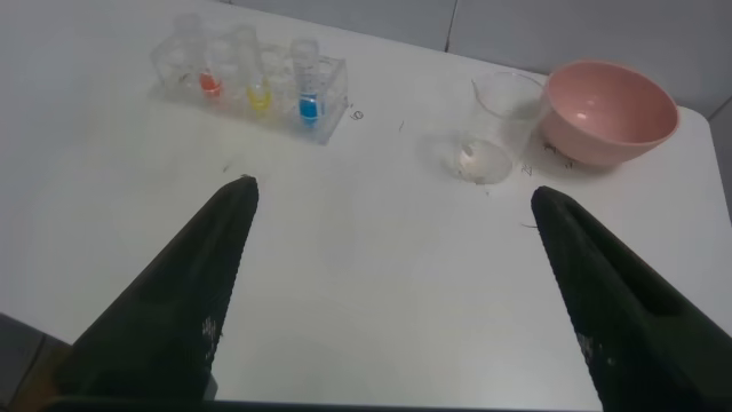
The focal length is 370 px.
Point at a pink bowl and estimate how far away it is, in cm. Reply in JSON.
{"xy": [611, 118], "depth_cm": 48.5}
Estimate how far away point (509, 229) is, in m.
0.417
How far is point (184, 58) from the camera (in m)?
0.491
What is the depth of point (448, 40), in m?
0.583
